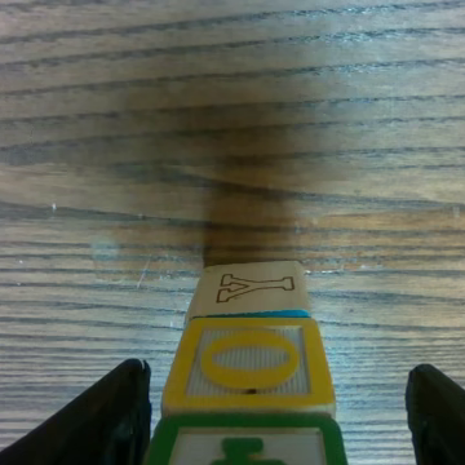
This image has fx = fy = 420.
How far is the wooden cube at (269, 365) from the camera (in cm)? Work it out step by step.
Physical size ≈ 2.9 cm
Endpoints: (172, 365), (327, 366)
Size in pixels = √((327 − 172)² + (366 − 365)²) = 155 px
Depth = focal length × physical size / size in pixels = 420 × 2.9 / 155 = 7.9 cm
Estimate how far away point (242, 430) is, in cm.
6.7
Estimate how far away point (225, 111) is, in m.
0.113
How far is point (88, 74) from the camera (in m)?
0.108
